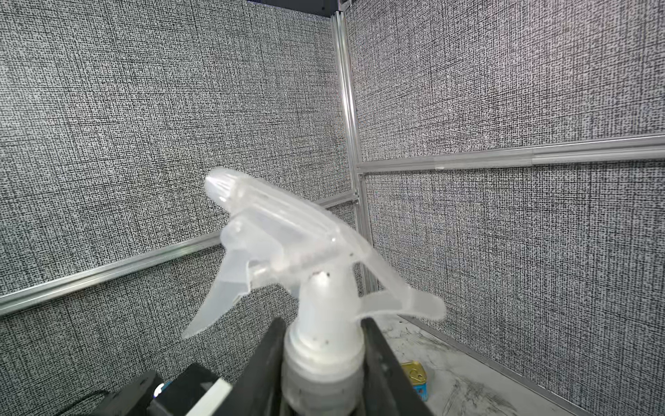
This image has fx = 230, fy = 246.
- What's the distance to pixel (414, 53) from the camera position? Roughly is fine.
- 586 millimetres, roughly.
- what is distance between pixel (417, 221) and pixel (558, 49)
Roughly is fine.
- 433 millimetres or so.
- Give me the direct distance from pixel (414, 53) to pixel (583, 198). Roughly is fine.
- My estimate is 448 millimetres.
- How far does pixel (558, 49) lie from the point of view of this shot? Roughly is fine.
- Close to 381 millimetres.
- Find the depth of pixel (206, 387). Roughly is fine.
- Roughly 137 millimetres from the viewpoint.
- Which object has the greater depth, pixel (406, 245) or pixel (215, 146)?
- I'd go with pixel (406, 245).
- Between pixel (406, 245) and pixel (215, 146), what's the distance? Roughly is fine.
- It's about 615 millimetres.
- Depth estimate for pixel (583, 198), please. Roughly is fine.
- About 397 millimetres from the camera.
